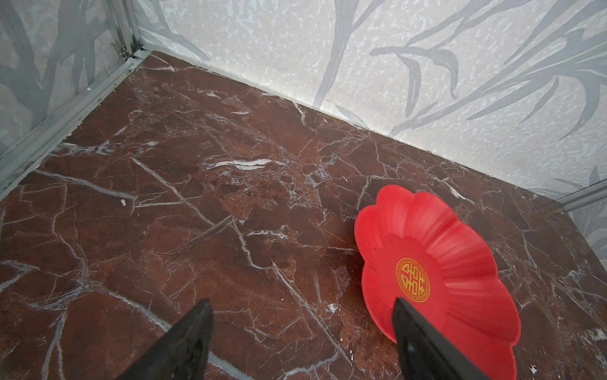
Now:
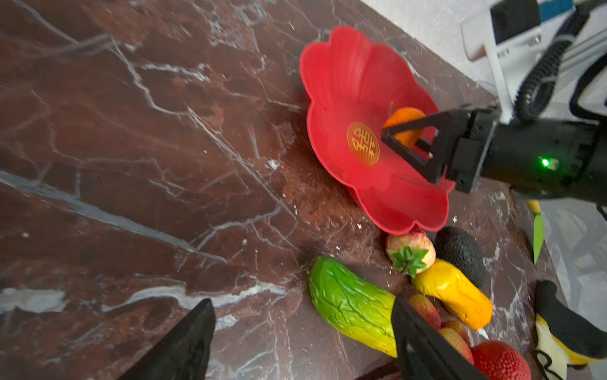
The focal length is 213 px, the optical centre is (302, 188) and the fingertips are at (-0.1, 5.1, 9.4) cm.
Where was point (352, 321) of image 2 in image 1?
out of view
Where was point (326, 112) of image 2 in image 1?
[376, 252]
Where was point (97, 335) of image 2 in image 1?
out of view
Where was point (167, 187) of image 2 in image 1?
[255, 334]
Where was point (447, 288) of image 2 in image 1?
out of view
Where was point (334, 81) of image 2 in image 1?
[382, 226]
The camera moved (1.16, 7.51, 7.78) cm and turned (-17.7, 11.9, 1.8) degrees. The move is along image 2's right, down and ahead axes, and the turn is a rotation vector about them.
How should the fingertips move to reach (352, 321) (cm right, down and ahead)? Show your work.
In image 1: out of view, so can't triangulate
Depth ≈ 17.6 cm
Right of the camera ≈ 4.1 cm
Down from the camera ≈ 10.2 cm
From the fingertips = (right, down, depth) - fingertips = (4.1, 10.2, 17.6) - (-0.1, 5.1, 9.4) = (4.2, 5.1, 8.2) cm
Between the fingers? no
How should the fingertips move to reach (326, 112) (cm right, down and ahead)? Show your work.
In image 1: (376, 252)
Lens distortion: small, but non-square pixels can throw off triangulation
Depth ≈ 28.1 cm
Right of the camera ≈ 3.2 cm
Down from the camera ≈ -9.3 cm
From the fingertips = (right, down, depth) - fingertips = (3.2, -9.3, 28.1) - (-0.1, 5.1, 9.4) = (3.3, -14.4, 18.7) cm
Between the fingers? no
